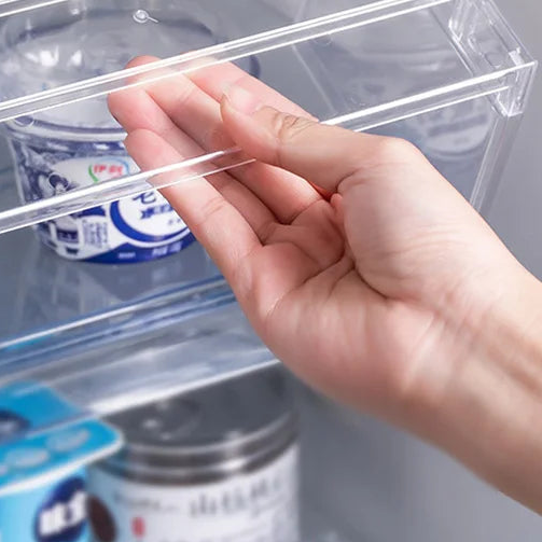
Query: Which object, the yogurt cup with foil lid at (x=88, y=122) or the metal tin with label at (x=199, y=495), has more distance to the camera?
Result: the metal tin with label
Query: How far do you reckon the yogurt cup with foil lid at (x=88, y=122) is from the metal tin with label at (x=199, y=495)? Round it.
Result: 25 cm
